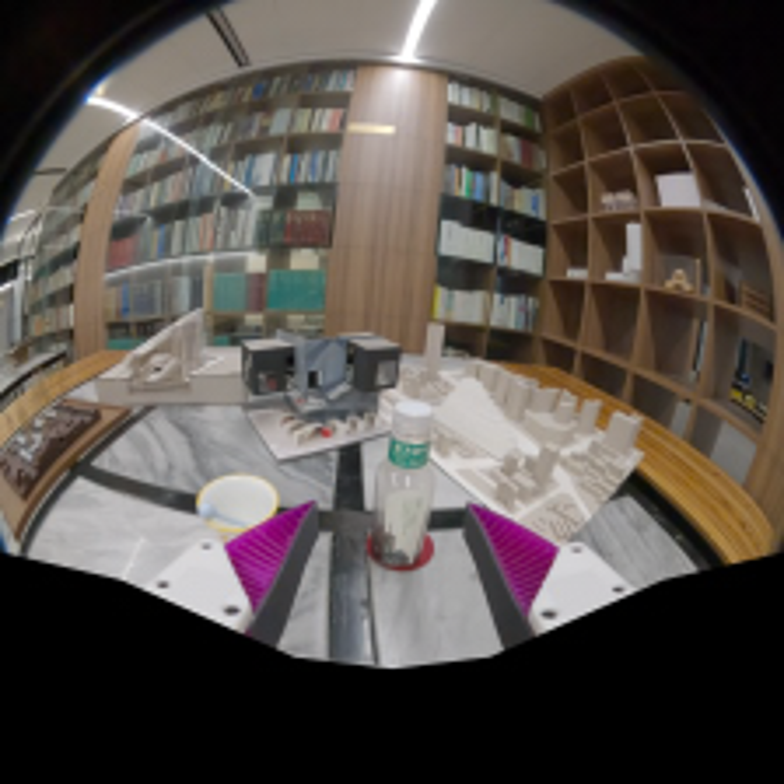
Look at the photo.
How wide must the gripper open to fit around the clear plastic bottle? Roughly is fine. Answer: Approximately 2 inches.
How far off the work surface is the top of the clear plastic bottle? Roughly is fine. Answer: Approximately 8 inches.
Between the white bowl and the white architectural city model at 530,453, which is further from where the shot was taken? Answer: The white architectural city model.
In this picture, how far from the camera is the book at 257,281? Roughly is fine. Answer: Approximately 77 inches.
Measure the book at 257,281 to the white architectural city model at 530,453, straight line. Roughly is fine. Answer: Approximately 82 inches.
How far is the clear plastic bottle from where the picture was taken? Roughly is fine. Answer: Approximately 11 inches.
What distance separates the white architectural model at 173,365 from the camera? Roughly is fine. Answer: Approximately 27 inches.
